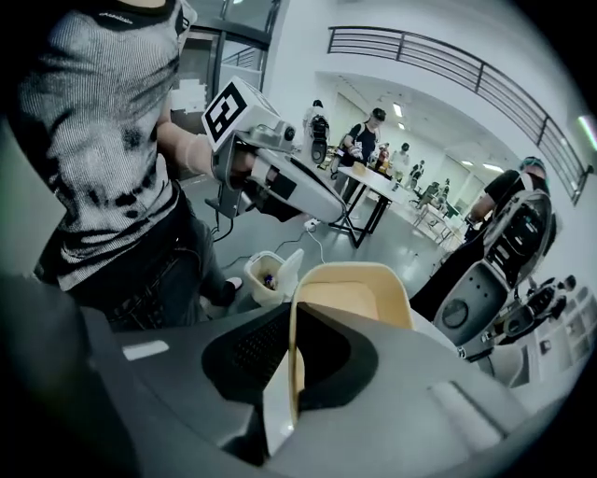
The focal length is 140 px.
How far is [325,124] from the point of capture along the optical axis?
2.015 metres

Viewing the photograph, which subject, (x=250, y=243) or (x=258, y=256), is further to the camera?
(x=250, y=243)

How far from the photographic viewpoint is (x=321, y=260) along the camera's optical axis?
1351mm

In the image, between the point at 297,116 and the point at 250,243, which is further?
the point at 297,116

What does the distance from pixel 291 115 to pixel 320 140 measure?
916 mm

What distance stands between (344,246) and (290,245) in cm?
62.9

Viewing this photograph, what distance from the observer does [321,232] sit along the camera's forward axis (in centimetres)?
164.9

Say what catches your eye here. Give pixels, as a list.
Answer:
- uncovered trash bin [263, 279]
- container [359, 294]

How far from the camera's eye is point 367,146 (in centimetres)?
143.2

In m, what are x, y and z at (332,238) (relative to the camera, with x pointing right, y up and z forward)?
(0.431, -0.049, 1.612)

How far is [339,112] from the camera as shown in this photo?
346.9cm

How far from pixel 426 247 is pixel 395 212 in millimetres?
999

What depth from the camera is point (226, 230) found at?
139.0 cm

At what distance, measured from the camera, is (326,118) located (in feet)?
6.562

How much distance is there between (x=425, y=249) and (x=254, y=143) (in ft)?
9.405

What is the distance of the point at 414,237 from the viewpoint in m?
2.061

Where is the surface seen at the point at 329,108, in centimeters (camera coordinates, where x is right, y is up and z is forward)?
(93.0, 341.0, 302.8)

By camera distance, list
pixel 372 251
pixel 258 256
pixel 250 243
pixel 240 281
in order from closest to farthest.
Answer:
pixel 258 256
pixel 240 281
pixel 250 243
pixel 372 251
